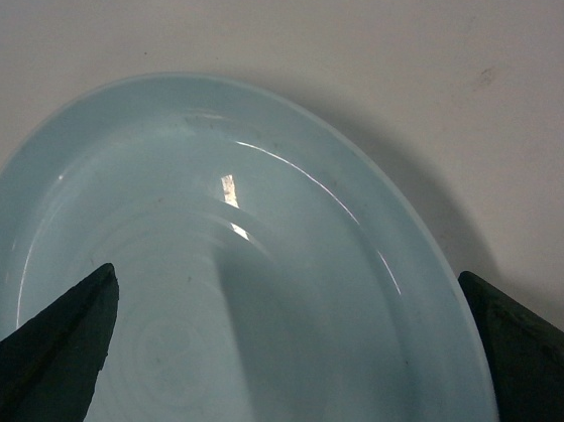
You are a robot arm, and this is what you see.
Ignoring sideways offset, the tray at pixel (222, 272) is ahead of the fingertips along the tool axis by 20 millimeters.
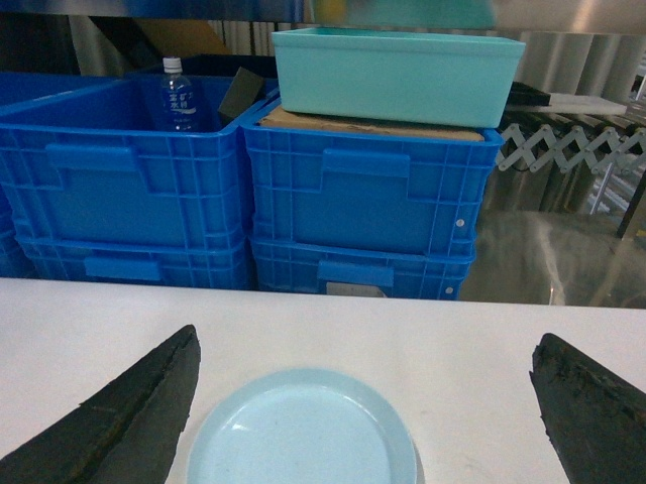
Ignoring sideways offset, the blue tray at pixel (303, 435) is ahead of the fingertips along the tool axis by 152 millimeters.
